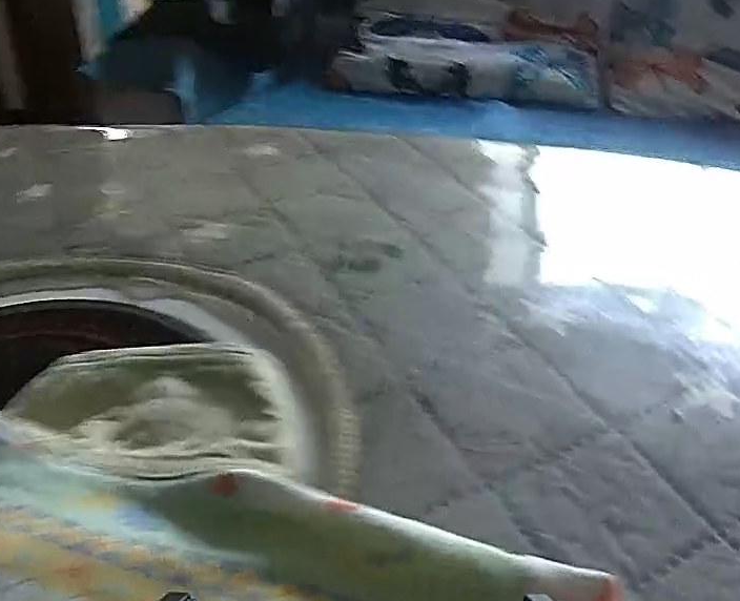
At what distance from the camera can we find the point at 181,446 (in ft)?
0.803

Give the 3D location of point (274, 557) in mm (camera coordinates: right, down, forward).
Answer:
(-25, 65, 191)

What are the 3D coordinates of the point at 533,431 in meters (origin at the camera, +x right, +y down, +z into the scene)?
(0.053, 0.041, 0.246)

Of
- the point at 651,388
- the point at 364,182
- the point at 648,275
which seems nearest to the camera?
the point at 651,388

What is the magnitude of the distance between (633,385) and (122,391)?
0.185 metres

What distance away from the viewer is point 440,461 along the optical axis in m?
0.236

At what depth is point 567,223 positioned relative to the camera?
0.385m

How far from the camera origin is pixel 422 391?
0.267 metres

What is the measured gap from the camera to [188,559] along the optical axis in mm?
193

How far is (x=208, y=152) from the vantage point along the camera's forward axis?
49.8 cm

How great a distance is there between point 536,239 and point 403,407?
0.481 ft

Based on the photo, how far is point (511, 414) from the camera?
9.97 inches

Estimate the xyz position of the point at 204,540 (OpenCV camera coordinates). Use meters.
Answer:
(-0.045, 0.064, 0.198)

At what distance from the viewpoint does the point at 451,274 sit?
13.42 inches

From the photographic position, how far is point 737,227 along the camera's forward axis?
0.384m

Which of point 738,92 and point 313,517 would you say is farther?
point 738,92

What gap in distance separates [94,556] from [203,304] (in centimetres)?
15.3

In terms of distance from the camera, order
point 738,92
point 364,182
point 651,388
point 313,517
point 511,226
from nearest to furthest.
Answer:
point 313,517
point 651,388
point 511,226
point 364,182
point 738,92

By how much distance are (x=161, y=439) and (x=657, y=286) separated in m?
0.219

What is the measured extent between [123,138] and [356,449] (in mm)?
385

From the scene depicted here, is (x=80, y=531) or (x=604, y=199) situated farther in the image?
(x=604, y=199)

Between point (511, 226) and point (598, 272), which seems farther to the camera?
point (511, 226)

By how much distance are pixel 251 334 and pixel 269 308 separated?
0.016 meters
